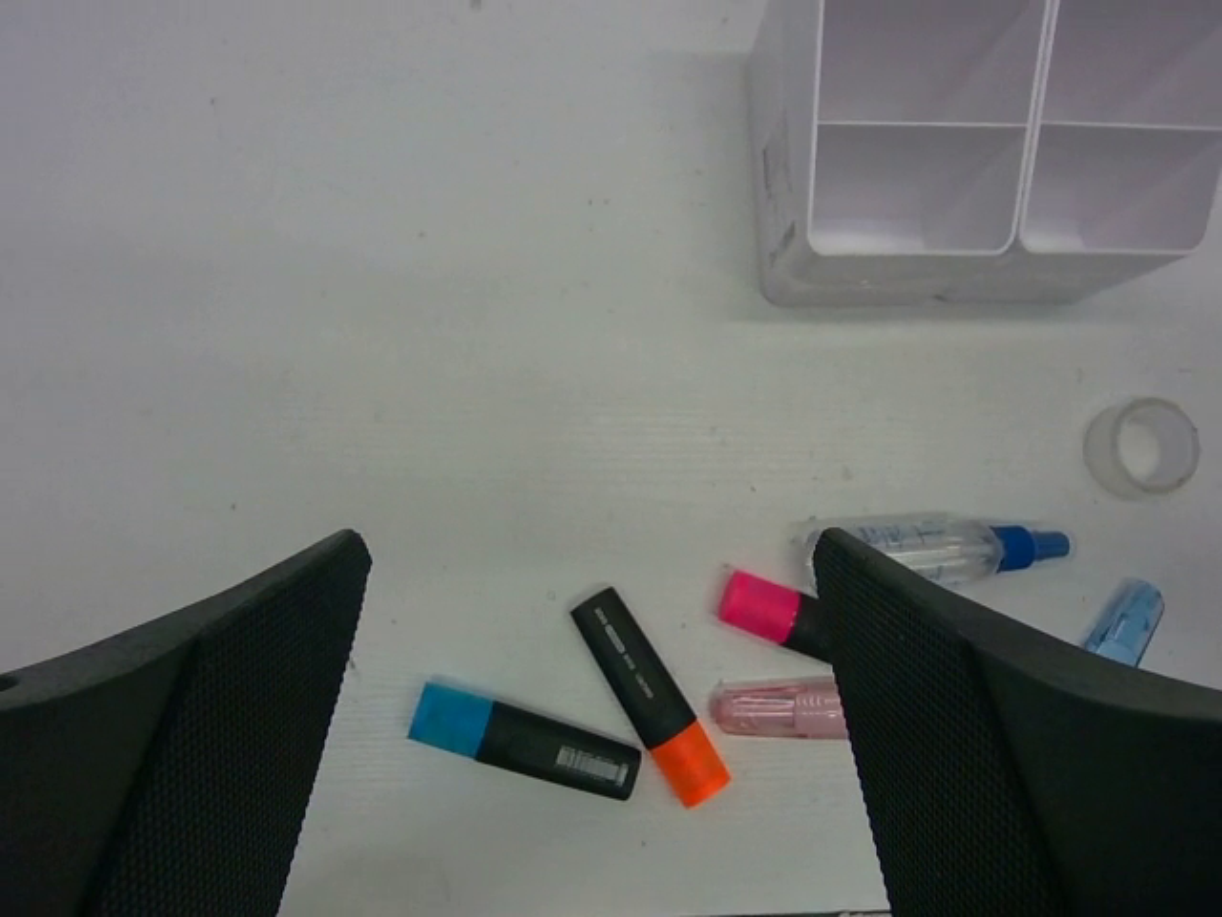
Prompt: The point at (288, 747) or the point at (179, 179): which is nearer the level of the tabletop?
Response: the point at (179, 179)

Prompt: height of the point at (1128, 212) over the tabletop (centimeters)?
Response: 4.3 centimetres

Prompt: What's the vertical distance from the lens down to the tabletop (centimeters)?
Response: 36.3 centimetres

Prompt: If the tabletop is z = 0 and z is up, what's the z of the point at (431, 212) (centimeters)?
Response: 0.0 centimetres

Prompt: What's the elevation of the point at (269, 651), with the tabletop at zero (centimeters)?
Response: 24.8 centimetres

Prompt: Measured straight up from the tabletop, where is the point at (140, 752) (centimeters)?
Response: 27.4 centimetres

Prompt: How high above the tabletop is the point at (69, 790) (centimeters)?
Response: 28.4 centimetres

